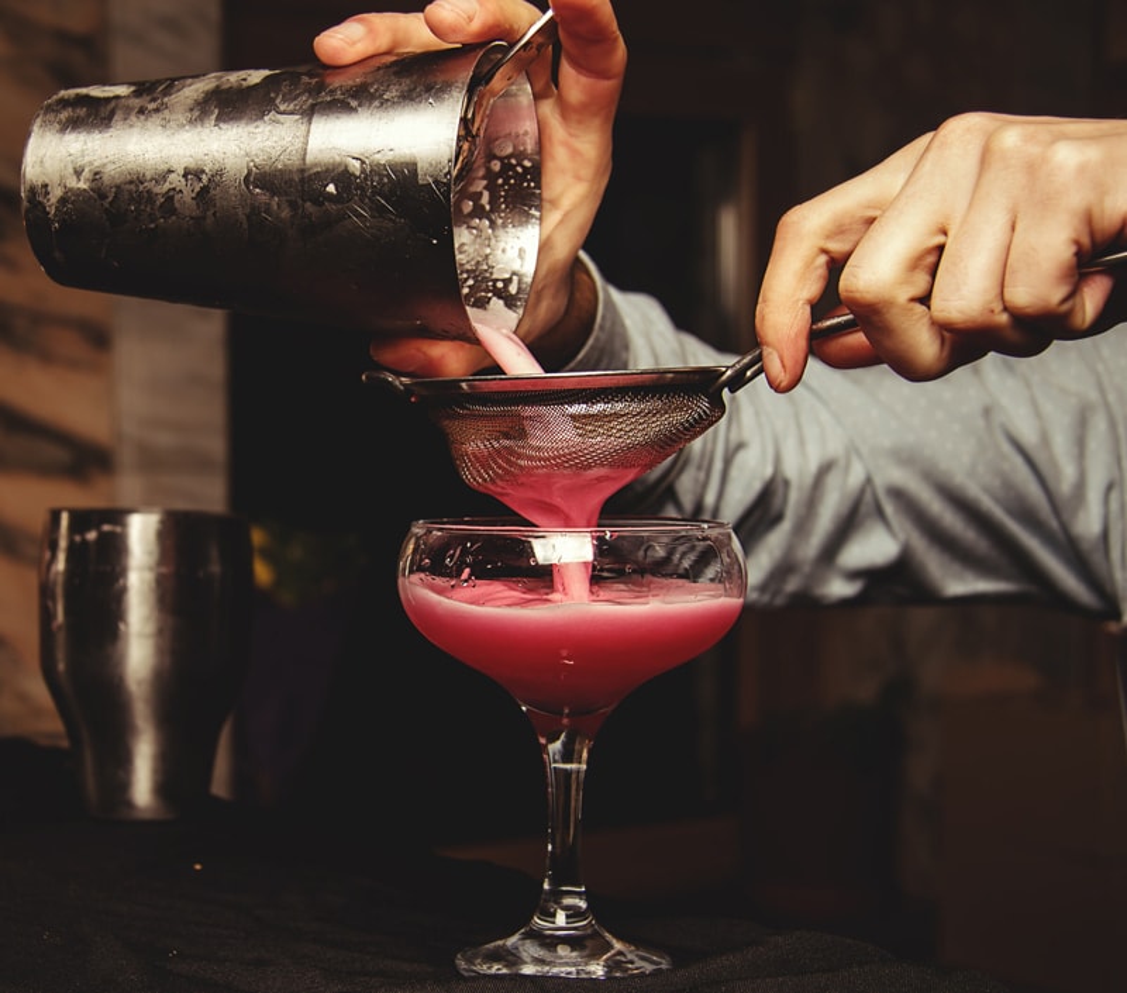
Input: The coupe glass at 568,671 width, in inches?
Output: 3.4 in
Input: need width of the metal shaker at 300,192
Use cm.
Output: 7.8 cm
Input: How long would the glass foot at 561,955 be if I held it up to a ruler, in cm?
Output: 5.7 cm
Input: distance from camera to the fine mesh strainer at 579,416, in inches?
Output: 25.0 in
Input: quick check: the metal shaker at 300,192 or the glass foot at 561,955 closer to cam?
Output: The glass foot
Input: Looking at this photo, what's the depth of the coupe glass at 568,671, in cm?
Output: 60.9 cm
